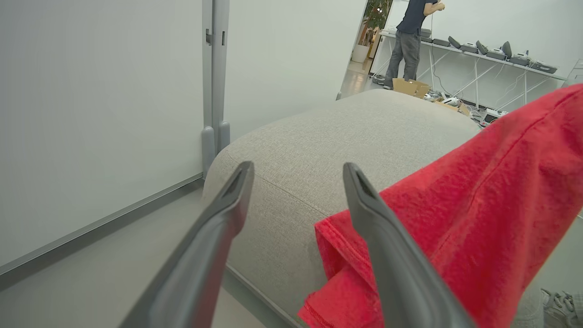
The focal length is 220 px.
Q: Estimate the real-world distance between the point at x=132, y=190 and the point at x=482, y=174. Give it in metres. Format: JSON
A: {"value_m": 0.672}
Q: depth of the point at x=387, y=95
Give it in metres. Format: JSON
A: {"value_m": 0.918}
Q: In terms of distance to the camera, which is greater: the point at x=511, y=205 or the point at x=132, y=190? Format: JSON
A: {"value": "point at x=132, y=190"}
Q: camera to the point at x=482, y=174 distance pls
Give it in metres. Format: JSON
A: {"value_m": 0.169}
